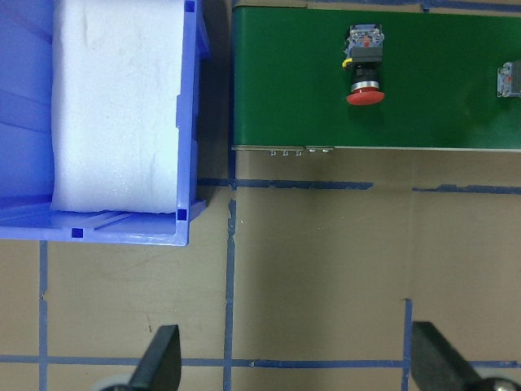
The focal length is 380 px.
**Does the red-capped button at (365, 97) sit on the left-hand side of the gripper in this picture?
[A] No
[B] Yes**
[A] No

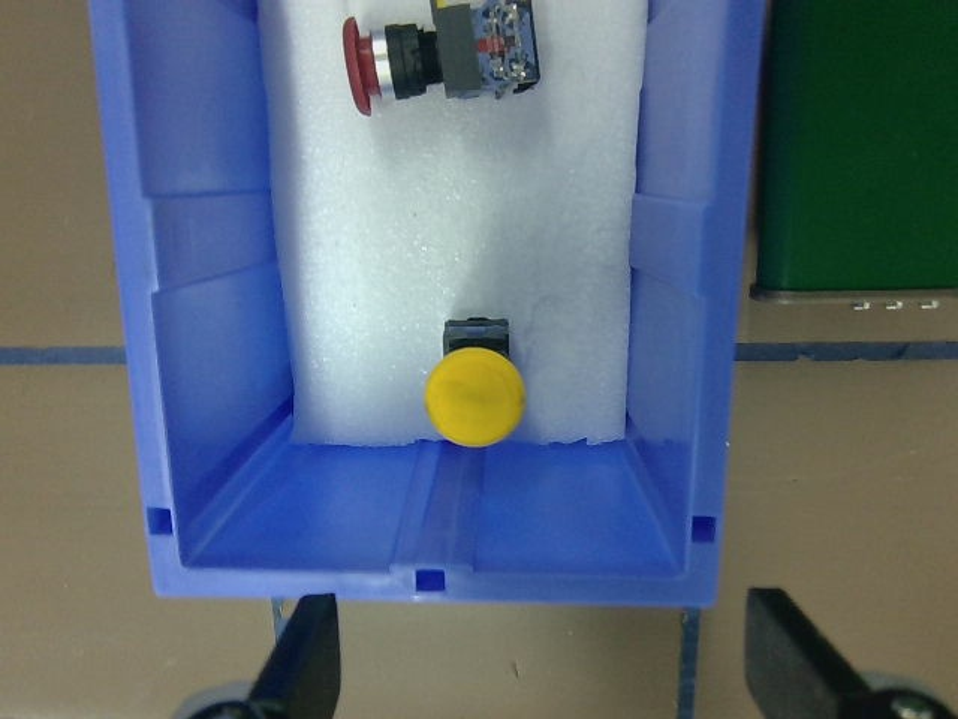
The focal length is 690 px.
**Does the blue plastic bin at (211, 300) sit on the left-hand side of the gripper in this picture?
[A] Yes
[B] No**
[A] Yes

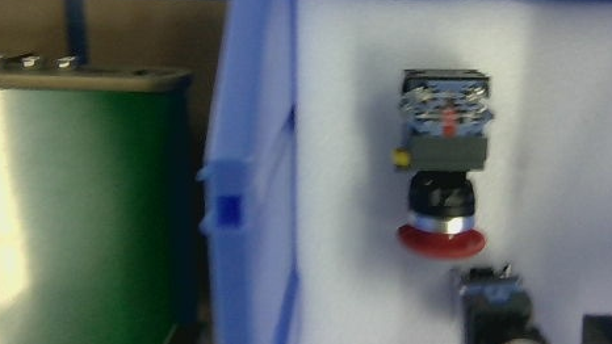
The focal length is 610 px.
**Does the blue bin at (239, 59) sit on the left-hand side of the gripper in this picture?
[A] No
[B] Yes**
[B] Yes

